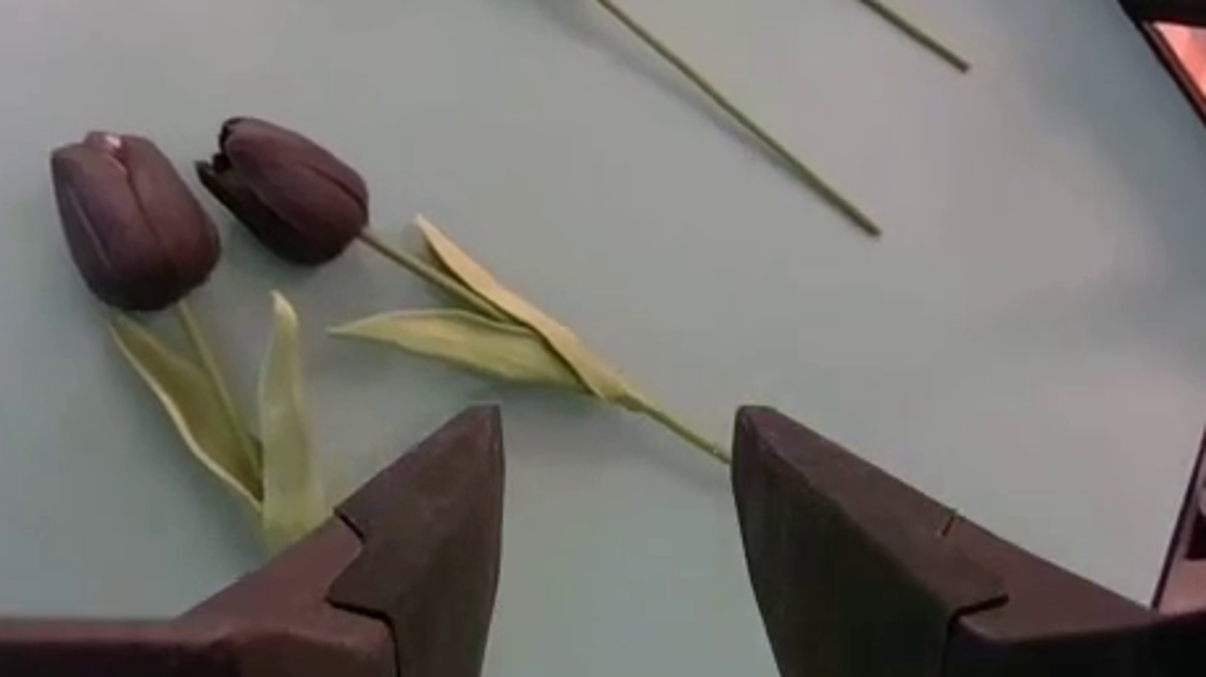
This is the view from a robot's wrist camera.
1. Sliding the pale leaf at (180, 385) straight sideways out of the frame, which way is the longer trip, left or right?
right
2. Which image direction, left or right, takes a centred tool toward the pale leaf?
left
3. If a horizontal line sweeps up the photo from its bottom edge, which would it touch first, the black flower at (132, 214) or the pale leaf?
the pale leaf
